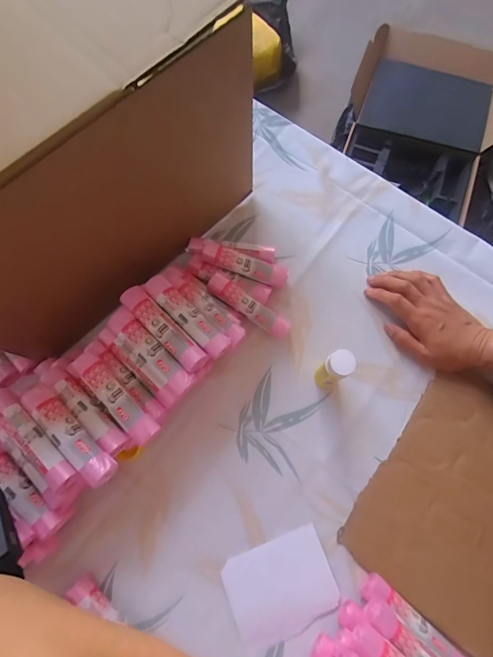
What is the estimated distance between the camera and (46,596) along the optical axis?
0.848 feet

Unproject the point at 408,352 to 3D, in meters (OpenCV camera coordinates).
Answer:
(0.215, 0.031, 0.490)

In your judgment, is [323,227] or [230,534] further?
[323,227]

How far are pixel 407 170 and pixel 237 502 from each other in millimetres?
1061

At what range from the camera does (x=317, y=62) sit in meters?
1.202

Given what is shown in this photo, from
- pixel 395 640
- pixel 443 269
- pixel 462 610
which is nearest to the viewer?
pixel 395 640

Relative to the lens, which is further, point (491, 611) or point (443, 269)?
point (443, 269)

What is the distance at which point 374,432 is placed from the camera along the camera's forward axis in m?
0.470

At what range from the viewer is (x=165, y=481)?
453 millimetres

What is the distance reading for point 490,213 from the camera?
41.47 inches

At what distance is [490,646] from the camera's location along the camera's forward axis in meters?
0.397

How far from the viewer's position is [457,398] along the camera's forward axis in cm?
47.7

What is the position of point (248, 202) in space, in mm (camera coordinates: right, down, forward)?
(3, -189, 551)

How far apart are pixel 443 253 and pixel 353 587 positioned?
453 millimetres

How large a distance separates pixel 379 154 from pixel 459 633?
1.083 m

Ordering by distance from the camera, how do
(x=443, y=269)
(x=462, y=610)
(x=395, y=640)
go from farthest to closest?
(x=443, y=269) → (x=462, y=610) → (x=395, y=640)

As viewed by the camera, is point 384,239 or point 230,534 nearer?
point 230,534

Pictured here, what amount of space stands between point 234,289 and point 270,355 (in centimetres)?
10.1

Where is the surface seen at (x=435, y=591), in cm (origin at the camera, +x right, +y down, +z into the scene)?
(21.3, 29.7, 41.5)

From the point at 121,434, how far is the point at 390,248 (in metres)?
0.437

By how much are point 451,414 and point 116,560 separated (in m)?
0.445

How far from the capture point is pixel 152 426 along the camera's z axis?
0.393m

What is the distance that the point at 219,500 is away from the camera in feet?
1.476
